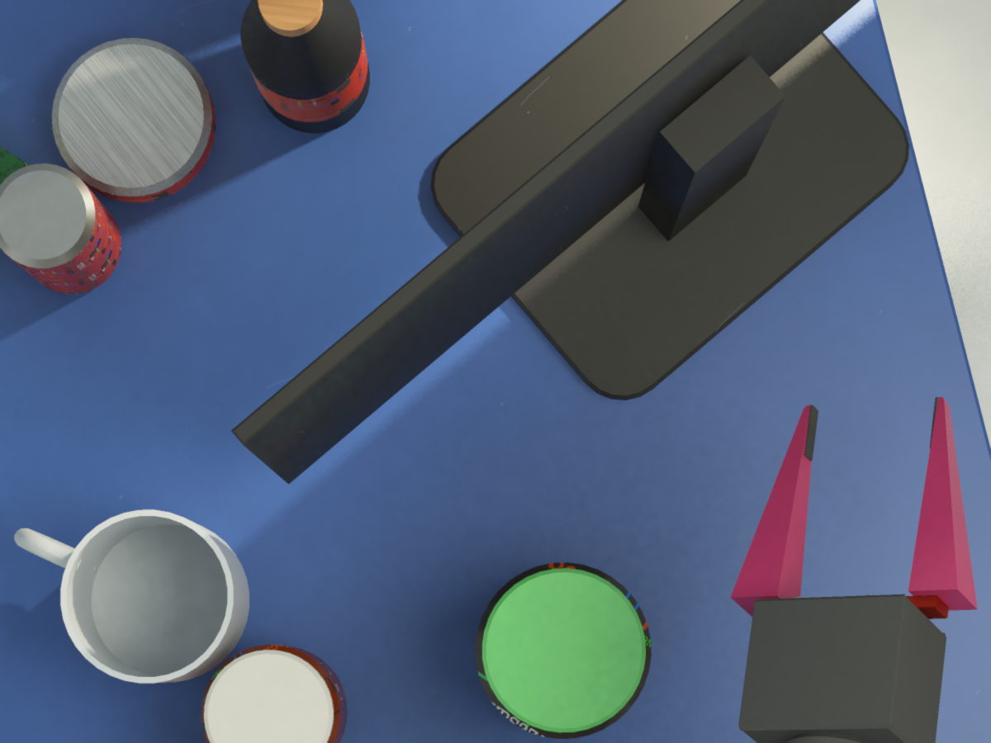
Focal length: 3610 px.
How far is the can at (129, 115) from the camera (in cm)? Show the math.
True span ≈ 8.7 cm
Edge pixels: (76, 62), (192, 178)
Span in pixels = √((192 - 76)² + (178 - 62)²) = 164 px
Depth = focal length × true span / span in pixels = 3610 × 8.7 / 164 = 191.5 cm
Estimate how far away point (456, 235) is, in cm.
194.2
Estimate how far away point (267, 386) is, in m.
1.94
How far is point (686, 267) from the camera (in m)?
1.93
